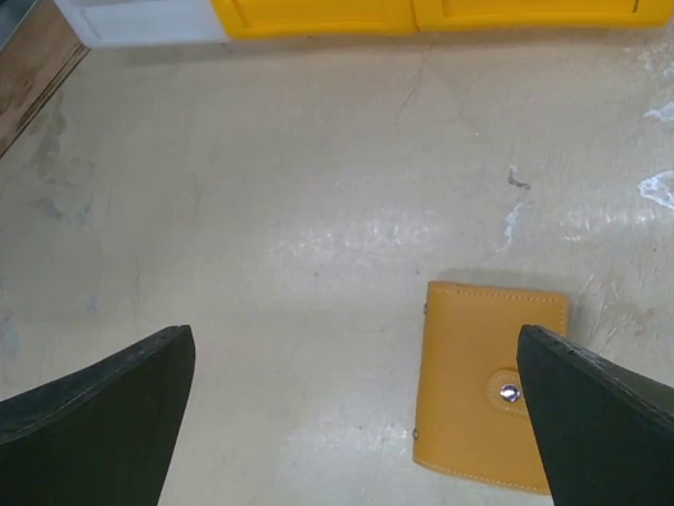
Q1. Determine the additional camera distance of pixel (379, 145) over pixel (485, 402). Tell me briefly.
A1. The distance from the camera to pixel (379, 145) exceeds that to pixel (485, 402) by 4.6cm.

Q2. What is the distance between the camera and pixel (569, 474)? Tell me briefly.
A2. Looking through the camera, pixel (569, 474) is about 10.9cm away.

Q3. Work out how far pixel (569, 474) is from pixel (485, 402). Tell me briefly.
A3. The real-world distance between pixel (569, 474) and pixel (485, 402) is approximately 19.1cm.

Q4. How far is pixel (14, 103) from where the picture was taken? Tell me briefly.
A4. In this image, the depth of pixel (14, 103) is roughly 47.8cm.

